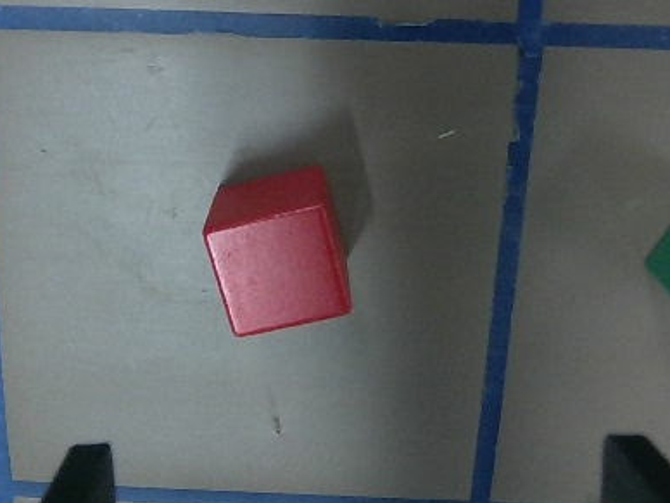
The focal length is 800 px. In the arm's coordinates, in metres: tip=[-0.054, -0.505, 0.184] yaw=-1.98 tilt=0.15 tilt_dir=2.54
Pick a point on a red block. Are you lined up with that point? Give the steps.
Red block: pixel (271, 227)
Going straight down, the gripper lands at: (334, 213)
Offset right in the picture ≈ -0.024 m
Offset up in the picture ≈ -0.003 m
Picture right, in the arm's axes = (cos(yaw), sin(yaw)) = (cos(-1.98), sin(-1.98)) = (-0.398, -0.917)
Picture up, in the arm's axes = (-sin(yaw), cos(yaw)) = (0.917, -0.398)
Move = offset right × picture right + offset up × picture up = -0.024 × (-0.398, -0.917) + (-0.003) × (0.917, -0.398) = (0.007, 0.023) m
Goal = tip + move = (-0.054, -0.505) + (0.007, 0.023) = (-0.047, -0.482) m
Length of the move = √(0.007² + 0.023²) = 0.024 m
Lined up (within 0.02 m)? 0.024 ≥ 0.02, so no
